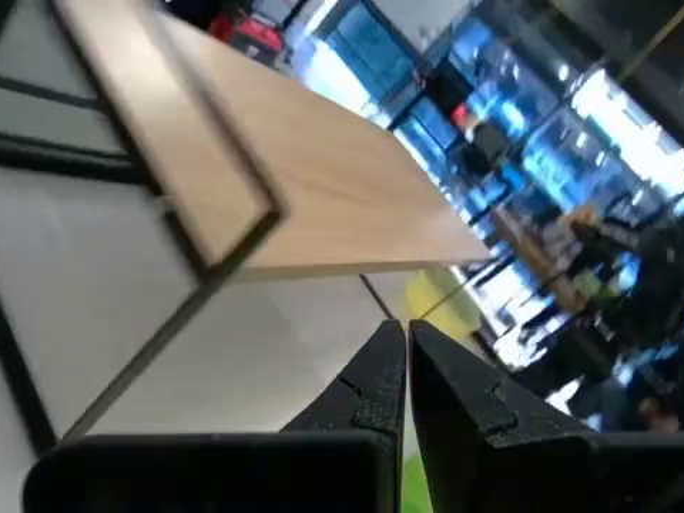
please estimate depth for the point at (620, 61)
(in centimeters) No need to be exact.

256 cm.

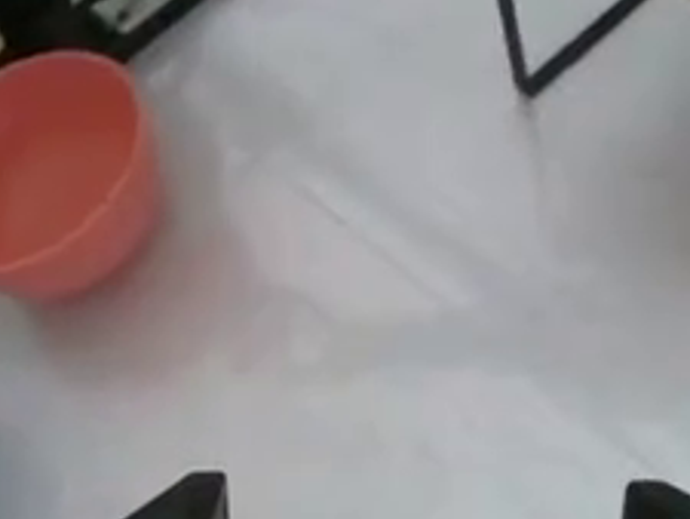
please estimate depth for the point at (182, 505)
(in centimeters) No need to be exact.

9 cm.

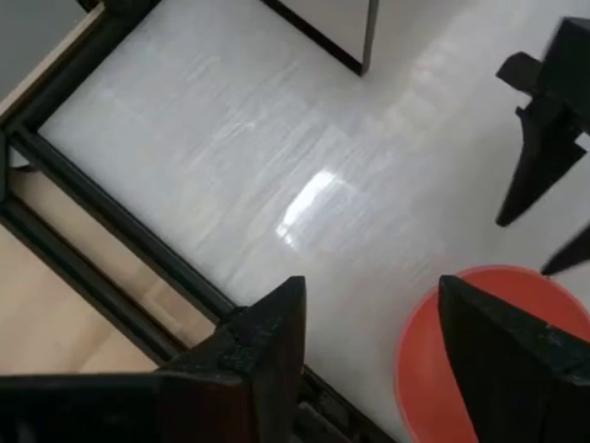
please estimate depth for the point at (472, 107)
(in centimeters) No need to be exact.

38 cm.

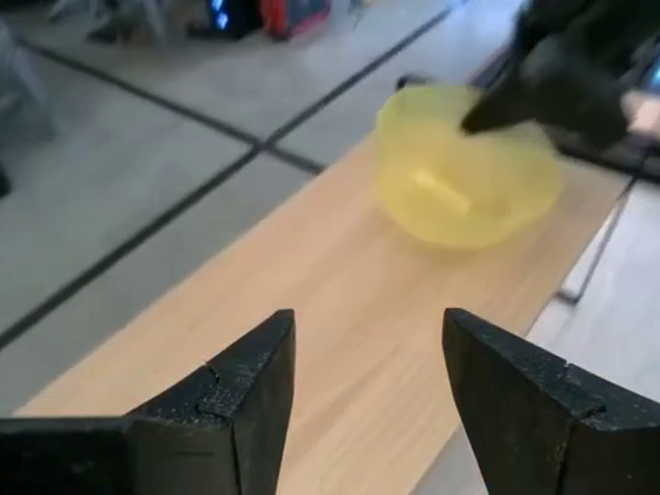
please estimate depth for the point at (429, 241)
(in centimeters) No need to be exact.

31 cm.

